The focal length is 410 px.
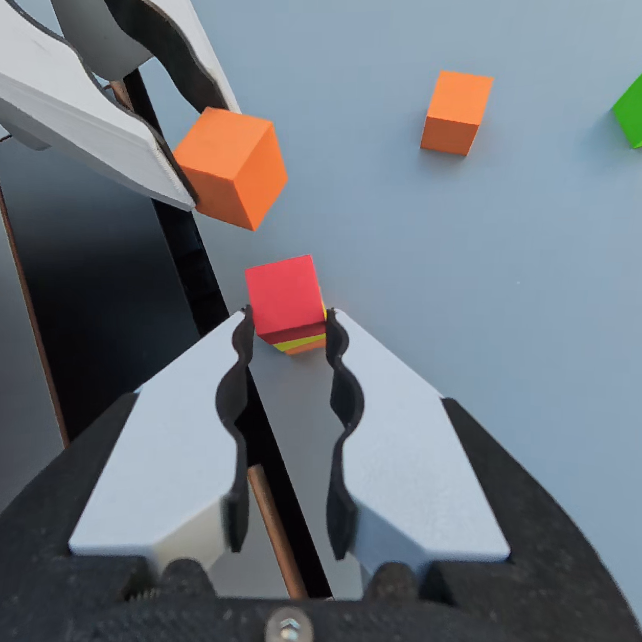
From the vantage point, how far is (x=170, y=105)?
10.20 inches

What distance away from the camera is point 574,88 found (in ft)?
0.780

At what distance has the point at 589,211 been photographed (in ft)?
0.734

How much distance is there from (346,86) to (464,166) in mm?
83

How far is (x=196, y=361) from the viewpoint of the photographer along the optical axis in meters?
0.102

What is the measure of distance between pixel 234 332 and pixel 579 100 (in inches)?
9.10

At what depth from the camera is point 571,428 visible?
203 millimetres

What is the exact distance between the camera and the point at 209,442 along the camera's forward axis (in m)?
0.078

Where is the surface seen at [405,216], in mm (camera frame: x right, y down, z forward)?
(44, -55, 232)

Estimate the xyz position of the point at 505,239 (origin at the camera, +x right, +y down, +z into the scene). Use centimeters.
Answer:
(9.3, -4.0, 22.5)

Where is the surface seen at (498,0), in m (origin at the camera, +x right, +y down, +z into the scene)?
(0.097, -0.177, 0.253)

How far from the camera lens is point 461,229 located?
0.228 metres

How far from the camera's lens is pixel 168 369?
98mm

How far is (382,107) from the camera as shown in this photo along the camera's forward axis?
9.70 inches
